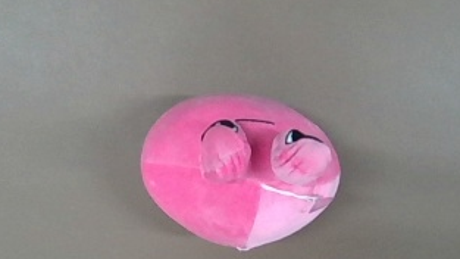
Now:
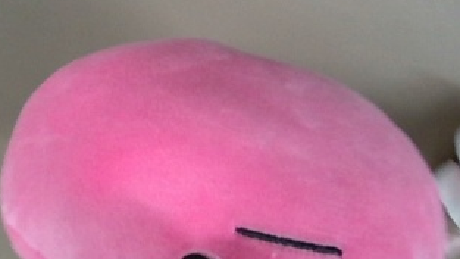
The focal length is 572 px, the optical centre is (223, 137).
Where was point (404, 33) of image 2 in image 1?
out of view
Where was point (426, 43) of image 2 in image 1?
out of view
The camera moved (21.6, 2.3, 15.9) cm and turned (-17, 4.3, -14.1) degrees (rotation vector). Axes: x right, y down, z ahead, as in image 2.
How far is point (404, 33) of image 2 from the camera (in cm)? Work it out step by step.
Same point in image 1: out of view, so can't triangulate
Depth by eye ≈ 52.3 cm
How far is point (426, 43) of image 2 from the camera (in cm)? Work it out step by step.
Same point in image 1: out of view, so can't triangulate
Depth by eye ≈ 52.8 cm
